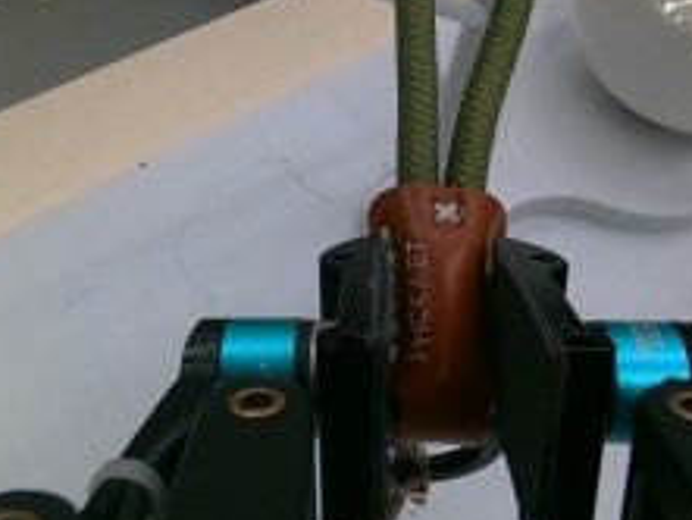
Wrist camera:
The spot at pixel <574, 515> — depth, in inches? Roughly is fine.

3 in.

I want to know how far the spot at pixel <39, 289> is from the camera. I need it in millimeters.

295 mm.

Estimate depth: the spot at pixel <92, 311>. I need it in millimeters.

293 mm.

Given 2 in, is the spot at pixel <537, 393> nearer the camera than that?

No.

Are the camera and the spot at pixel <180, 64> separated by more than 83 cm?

No.

